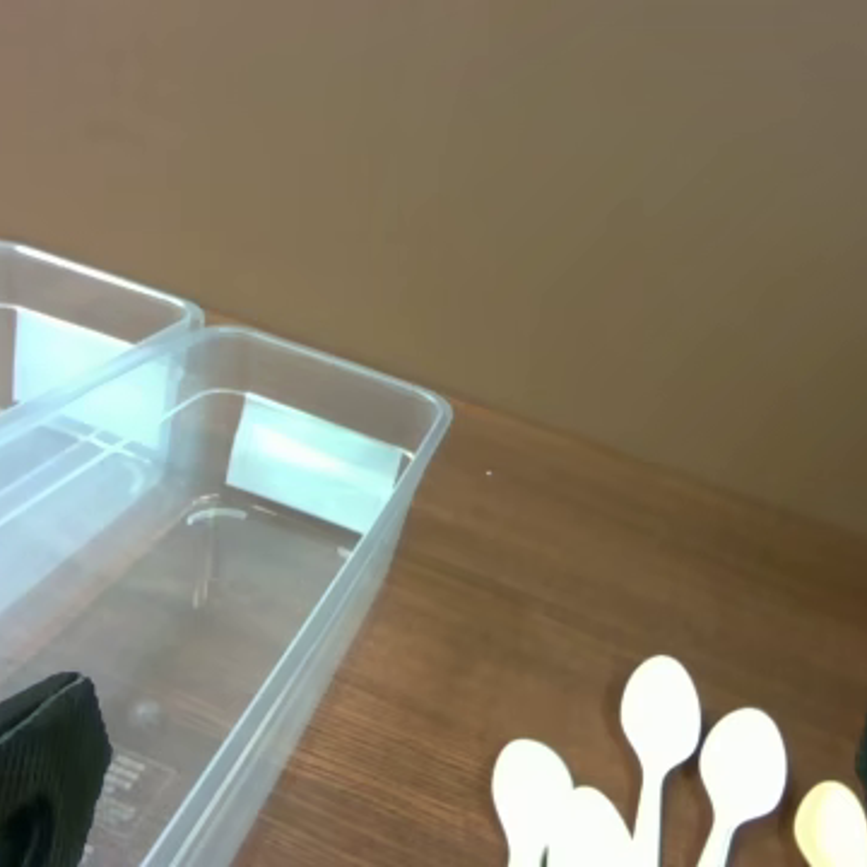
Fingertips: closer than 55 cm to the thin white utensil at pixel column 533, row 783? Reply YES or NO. YES.
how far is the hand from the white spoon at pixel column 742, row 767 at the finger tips 303 mm.
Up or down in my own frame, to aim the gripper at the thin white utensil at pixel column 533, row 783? Down.
